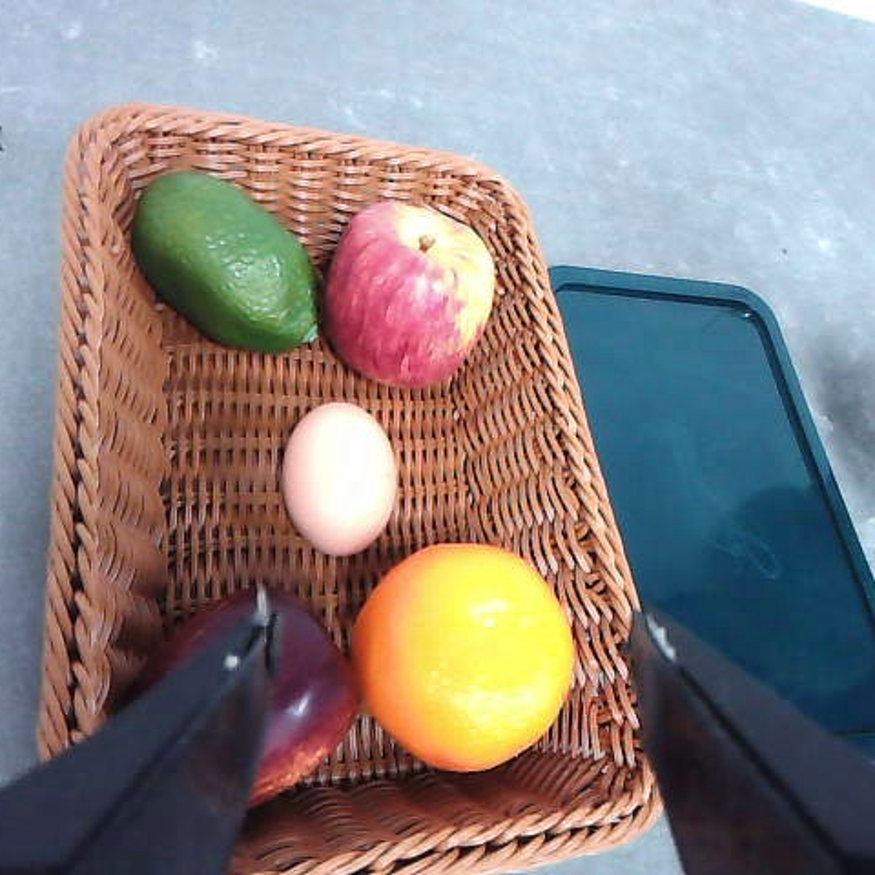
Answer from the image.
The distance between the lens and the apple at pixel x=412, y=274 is 325 millimeters.
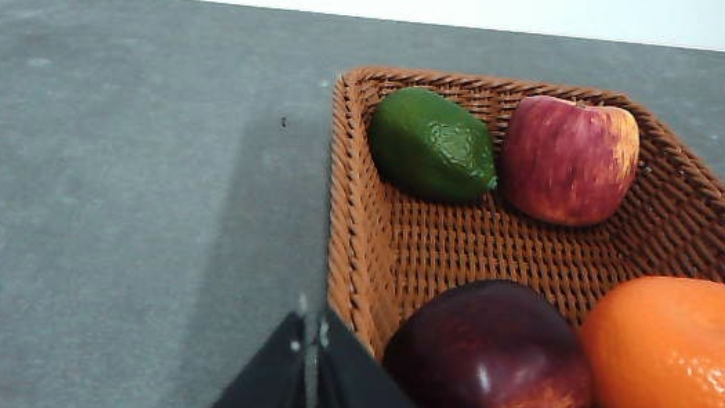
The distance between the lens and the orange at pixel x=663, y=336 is 214 millimeters.
